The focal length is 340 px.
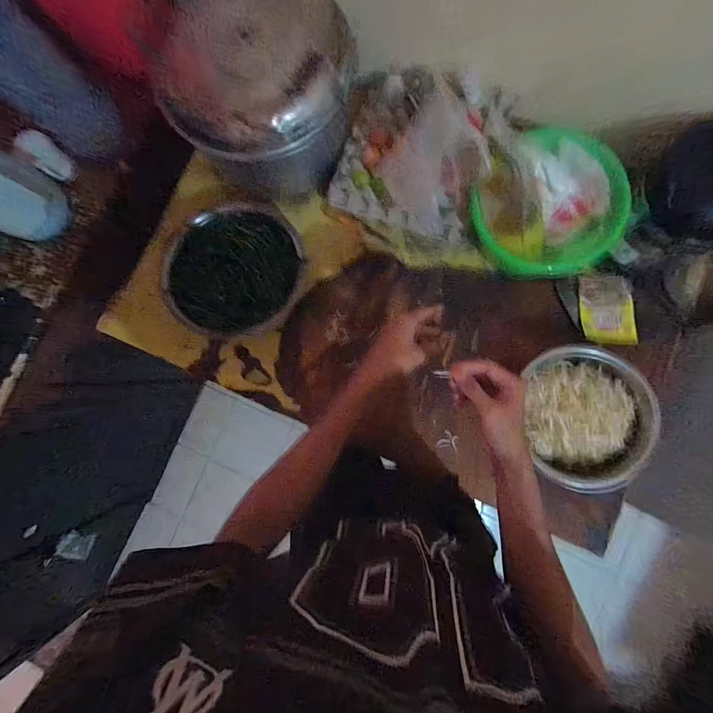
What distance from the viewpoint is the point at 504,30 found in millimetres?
633

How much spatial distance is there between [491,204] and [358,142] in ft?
1.090

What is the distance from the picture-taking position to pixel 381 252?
81.0 centimetres

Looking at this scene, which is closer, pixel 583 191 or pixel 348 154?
pixel 583 191

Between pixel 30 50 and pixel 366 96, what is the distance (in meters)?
0.616

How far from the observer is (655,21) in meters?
0.543

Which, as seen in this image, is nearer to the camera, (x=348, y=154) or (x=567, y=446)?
(x=567, y=446)

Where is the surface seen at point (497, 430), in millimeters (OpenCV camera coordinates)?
(171, 90, 407)

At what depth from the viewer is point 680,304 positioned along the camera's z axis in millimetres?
732

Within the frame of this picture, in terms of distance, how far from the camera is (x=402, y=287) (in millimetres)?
799

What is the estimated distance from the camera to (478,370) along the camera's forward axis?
414 mm

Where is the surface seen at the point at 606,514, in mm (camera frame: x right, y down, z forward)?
(497, 313, 666)

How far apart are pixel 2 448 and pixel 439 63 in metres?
1.273

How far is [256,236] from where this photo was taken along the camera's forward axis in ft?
2.343

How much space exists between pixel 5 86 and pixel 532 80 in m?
0.958

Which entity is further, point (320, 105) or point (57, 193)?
point (57, 193)

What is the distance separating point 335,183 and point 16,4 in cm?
57.9

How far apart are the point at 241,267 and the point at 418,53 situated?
0.582 m

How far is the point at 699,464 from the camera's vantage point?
2.647 feet

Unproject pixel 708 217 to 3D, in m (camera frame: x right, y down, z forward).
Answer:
(0.590, -0.234, 0.564)

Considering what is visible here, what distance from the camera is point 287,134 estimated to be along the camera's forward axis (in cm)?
61.3
